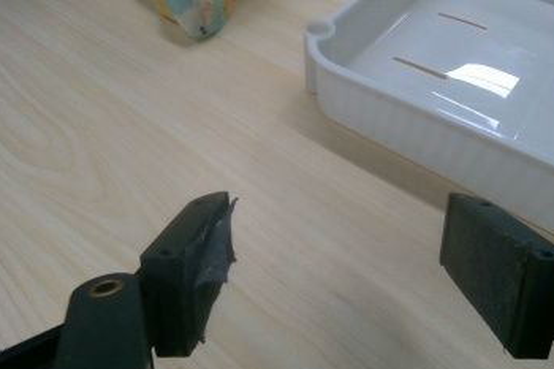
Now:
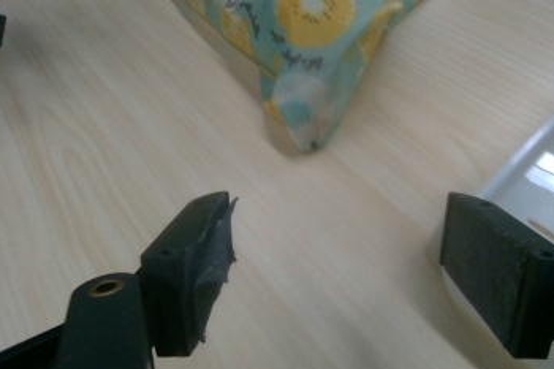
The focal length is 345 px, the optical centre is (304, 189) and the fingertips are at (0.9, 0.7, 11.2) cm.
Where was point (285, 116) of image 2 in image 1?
[169, 4]
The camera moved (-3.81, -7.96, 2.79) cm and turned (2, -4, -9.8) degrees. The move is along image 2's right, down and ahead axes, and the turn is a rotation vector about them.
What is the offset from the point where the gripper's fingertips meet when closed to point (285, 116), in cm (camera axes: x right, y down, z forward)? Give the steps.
In image 1: (169, 4)
Lens distortion: small
Corrected for the turn = (169, 4) rotated by (-2, 4, 9.8) degrees = (229, 6)
Disparity in y = 6 - 116 = -110 px
Pixels from centre = 6 - 189 = -183 px
Depth = (focal length * move down - pixels from centre * move ahead) / disparity = (345 * (-7.96) - (-183) * 2.79) / (-110) = (-2746.2 - (-510.57)) / (-110) = -2235.63 / (-110) = 20.3 cm
Right of the camera = (x - centre x) * depth / focal length = (285 - 304) * 20.3 / 345 = -1.1 cm
Down from the camera = (y - centre y) * depth / focal length = (116 - 189) * 20.3 / 345 = -4.3 cm
Offset = (right, down, depth) - fingertips = (-1.1, -4.3, 20.3) - (0.9, 0.7, 11.2) = (-2.0, -5.0, 9.1) cm
Between the fingers? no
